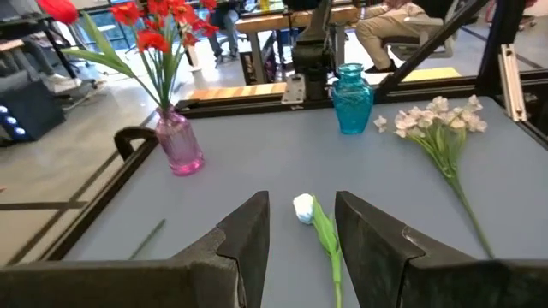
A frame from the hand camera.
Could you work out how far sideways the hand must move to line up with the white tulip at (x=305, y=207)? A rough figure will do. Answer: 3 cm to the right, roughly.
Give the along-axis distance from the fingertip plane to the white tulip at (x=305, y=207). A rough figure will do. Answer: 23 cm ahead.
